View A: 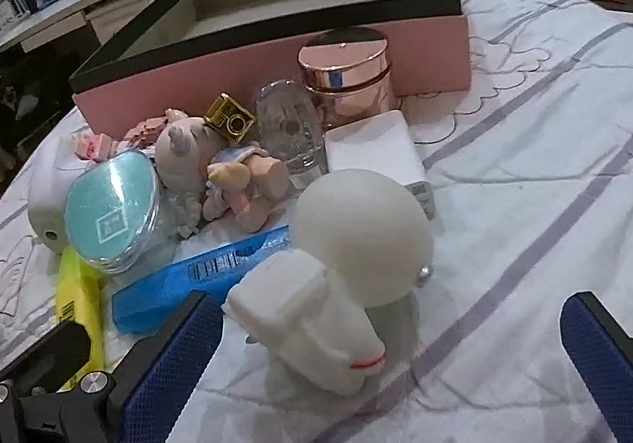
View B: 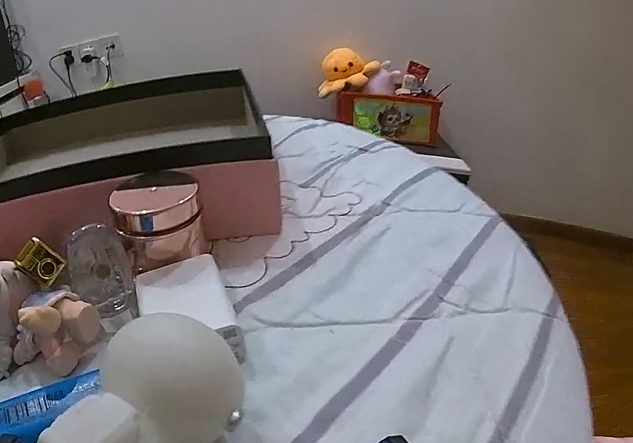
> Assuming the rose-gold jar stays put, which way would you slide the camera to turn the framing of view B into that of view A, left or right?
left
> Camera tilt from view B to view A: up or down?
down
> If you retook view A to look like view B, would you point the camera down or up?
up
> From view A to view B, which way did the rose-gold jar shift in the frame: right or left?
left
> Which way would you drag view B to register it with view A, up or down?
up
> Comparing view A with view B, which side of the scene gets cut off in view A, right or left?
right
